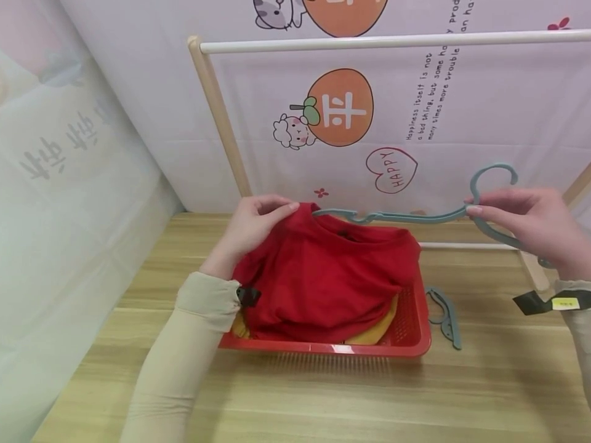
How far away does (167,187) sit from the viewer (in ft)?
2.526

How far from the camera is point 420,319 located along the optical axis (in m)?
0.431

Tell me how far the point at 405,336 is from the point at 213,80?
52.1cm

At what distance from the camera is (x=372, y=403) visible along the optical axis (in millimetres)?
440

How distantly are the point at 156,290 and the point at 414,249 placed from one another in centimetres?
53.3

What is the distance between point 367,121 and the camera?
551mm

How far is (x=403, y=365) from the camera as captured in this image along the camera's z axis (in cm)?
47.9

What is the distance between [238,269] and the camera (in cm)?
54.7

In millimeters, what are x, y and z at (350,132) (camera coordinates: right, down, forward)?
(109, -196, 576)

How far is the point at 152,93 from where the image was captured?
63.5cm

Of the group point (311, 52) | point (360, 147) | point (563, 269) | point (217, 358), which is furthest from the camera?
point (360, 147)

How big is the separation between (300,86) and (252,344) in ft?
1.597

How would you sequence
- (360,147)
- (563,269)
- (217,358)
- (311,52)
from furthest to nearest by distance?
1. (360,147)
2. (217,358)
3. (311,52)
4. (563,269)

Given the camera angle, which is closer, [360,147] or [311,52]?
[311,52]

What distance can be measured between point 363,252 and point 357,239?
25 mm

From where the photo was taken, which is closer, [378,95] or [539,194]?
[539,194]

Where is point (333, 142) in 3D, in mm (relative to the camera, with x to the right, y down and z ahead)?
(78, -181, 596)

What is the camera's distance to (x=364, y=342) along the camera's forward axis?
1.560ft

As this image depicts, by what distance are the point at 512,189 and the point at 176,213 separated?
783 mm

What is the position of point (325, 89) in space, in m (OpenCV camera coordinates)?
(0.053, -0.259, 0.513)

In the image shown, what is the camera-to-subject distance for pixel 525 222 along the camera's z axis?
0.328 m

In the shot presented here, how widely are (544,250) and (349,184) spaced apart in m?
0.415

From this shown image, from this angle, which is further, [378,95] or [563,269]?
[378,95]
